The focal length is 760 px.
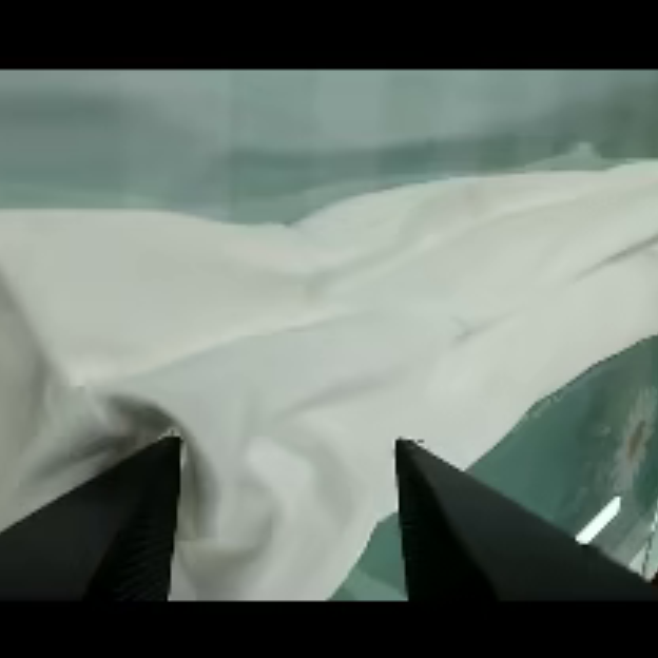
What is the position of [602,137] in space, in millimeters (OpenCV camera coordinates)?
(162, -113, 459)

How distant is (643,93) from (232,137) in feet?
1.174

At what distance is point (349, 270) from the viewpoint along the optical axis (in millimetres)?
291

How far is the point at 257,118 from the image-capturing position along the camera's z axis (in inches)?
9.17

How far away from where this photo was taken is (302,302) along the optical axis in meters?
0.271

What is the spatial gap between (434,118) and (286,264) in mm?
99

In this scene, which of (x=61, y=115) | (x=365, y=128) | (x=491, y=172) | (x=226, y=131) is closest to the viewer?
(x=61, y=115)

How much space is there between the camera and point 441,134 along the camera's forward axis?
1.045 feet

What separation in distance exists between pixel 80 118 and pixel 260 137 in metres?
0.065

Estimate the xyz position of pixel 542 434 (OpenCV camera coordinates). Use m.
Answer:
(0.143, 0.071, 0.513)

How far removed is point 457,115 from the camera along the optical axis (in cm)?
32.4

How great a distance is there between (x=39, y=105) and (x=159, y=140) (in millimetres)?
37

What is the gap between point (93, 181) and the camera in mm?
192

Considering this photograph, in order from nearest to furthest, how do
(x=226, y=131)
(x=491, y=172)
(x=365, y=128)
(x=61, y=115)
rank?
(x=61, y=115)
(x=226, y=131)
(x=365, y=128)
(x=491, y=172)

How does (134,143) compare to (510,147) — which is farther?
(510,147)

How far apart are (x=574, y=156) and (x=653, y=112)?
0.119 meters

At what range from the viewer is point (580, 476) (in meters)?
0.609

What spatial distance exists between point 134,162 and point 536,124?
24.7 cm

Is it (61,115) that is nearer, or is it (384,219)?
(61,115)

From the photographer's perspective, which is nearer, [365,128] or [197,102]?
[197,102]

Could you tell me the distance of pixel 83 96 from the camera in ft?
0.606

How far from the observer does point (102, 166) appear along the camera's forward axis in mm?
193

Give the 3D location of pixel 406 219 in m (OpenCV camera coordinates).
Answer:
(0.033, -0.046, 0.323)
